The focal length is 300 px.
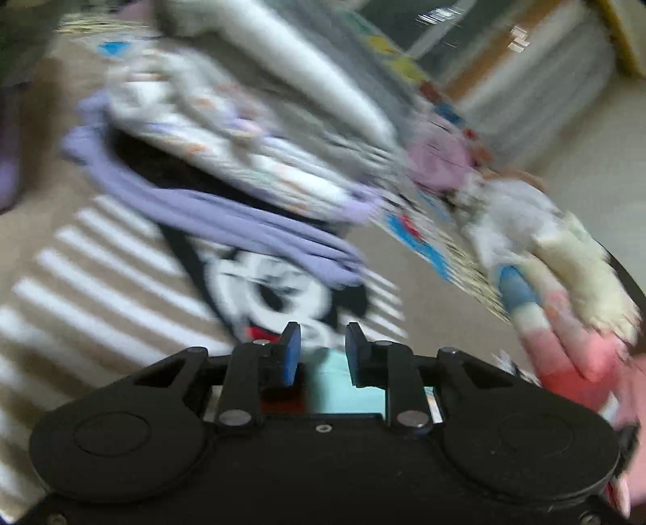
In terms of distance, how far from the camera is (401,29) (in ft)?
3.655

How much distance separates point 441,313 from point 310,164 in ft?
1.030

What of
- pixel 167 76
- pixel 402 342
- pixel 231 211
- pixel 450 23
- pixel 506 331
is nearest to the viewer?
pixel 167 76

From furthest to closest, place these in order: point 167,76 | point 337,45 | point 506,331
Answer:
1. point 506,331
2. point 337,45
3. point 167,76

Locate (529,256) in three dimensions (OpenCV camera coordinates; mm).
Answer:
(680, -12, 836)

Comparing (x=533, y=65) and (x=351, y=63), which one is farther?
(x=533, y=65)

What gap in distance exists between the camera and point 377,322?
28.5cm

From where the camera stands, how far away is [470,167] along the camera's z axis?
4.368 ft

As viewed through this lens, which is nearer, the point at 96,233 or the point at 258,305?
the point at 96,233

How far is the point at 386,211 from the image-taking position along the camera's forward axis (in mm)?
578

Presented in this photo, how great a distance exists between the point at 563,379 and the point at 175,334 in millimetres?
857

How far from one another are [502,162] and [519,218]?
0.875 meters

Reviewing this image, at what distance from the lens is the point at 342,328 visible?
246mm

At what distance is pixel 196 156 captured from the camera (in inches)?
7.11

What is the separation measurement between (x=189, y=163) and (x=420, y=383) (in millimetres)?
200

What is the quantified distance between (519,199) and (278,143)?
3.778 ft

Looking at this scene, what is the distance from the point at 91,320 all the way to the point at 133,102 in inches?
4.88

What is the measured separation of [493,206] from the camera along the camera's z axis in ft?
3.425

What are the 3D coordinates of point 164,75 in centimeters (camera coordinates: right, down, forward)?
(-9.3, -10.7, 13.2)

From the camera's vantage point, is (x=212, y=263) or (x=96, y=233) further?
(x=212, y=263)

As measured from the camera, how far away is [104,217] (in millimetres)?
154

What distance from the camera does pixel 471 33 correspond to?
1.145 meters

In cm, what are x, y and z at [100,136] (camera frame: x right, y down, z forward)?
(-16.3, -9.0, 16.0)
